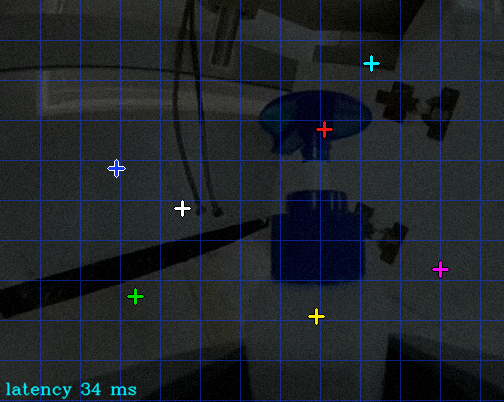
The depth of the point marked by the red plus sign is 81 mm.
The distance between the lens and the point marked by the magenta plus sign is 235 mm.
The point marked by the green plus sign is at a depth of 336 mm.
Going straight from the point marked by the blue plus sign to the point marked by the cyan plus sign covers 510 mm.
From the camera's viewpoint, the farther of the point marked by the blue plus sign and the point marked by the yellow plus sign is the point marked by the blue plus sign.
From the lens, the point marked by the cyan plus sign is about 299 mm away.
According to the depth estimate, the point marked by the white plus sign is 644 mm from the camera.
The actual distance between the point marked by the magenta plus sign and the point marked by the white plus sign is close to 582 mm.
